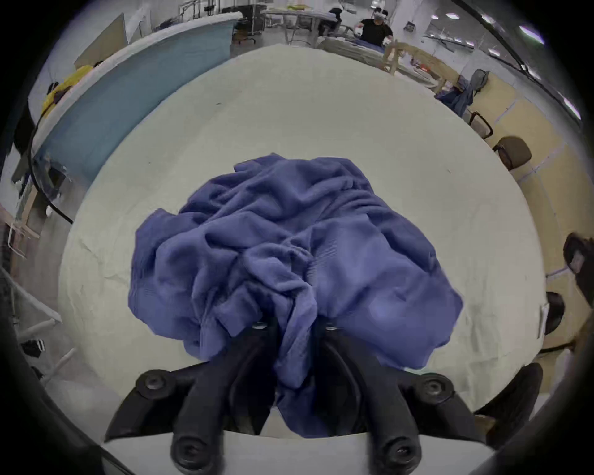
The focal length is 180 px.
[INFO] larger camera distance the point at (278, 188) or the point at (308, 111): The point at (308, 111)
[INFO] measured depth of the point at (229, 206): 4.2 inches
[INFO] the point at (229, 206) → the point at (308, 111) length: 9.6 inches
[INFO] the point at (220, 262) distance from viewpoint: 3.8 inches
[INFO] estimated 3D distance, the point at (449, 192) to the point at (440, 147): 6.3 inches
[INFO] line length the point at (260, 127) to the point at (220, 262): 8.2 inches
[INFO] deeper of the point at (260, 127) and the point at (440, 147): The point at (440, 147)
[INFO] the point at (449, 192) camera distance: 9.1 inches
